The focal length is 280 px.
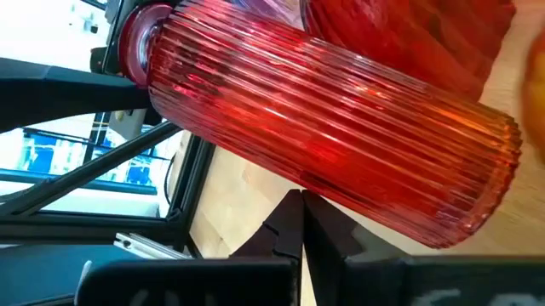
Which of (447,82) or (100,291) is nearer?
(100,291)

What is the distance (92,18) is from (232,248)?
245.6 cm

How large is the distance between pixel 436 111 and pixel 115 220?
1.488 ft

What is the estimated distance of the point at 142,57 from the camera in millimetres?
107

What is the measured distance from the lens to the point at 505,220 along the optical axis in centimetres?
14.1

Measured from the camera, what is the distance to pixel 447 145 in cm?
8.5

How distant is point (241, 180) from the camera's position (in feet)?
1.174

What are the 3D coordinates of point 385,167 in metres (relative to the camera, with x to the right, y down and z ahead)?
(0.034, 0.005, 0.088)

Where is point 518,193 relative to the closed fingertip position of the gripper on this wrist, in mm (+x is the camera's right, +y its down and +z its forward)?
(111, 2, 30)

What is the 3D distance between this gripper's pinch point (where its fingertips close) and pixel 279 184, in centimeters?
18.7

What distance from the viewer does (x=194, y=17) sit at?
98 mm

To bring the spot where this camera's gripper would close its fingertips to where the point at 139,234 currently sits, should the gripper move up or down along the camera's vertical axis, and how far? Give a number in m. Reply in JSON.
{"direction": "down", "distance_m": 0.108}

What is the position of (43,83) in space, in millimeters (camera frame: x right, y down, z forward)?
(-80, -24, 94)

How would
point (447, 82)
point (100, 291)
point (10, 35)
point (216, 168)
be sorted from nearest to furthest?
point (100, 291) < point (447, 82) < point (216, 168) < point (10, 35)

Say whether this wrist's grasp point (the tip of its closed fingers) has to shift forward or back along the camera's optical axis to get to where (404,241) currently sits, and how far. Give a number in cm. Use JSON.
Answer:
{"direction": "forward", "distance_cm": 7.2}

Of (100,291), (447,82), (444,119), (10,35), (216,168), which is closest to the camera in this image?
(100,291)

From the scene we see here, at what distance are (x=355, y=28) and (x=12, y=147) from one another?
2.549 metres

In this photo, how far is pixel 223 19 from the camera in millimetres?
98

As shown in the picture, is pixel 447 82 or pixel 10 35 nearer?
pixel 447 82

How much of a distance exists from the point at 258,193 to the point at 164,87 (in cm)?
23.2

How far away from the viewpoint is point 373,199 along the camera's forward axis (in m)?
0.093

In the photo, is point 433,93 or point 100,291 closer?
point 100,291

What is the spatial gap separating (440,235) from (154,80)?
11.5cm

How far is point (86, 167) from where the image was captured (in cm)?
36.9

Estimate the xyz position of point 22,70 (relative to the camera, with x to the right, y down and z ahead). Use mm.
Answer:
(-90, -30, 97)

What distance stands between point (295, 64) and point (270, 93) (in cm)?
1.3

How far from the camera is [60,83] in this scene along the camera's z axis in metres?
0.097
